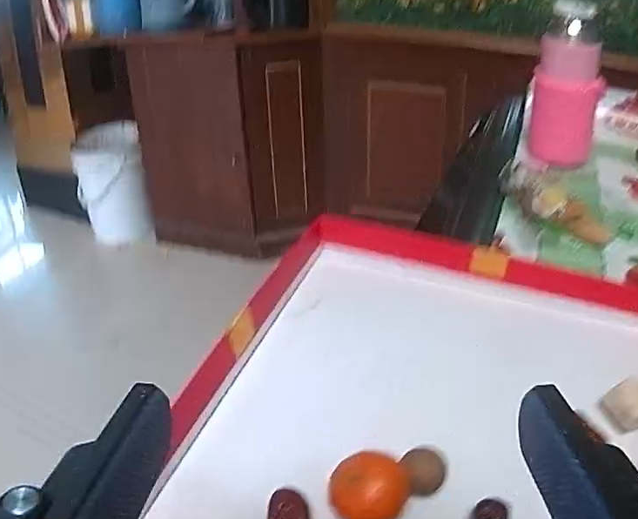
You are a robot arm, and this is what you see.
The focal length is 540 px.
Is a pink-sleeved bottle in the frame? Return a boolean.
true
whether the surface at (x=520, y=87) is farther from the viewer than the surface at (x=84, y=472)
Return a boolean.
true
Locate a brown round fruit and estimate the distance from the camera (centimeters).
(x=423, y=469), 22.1 cm
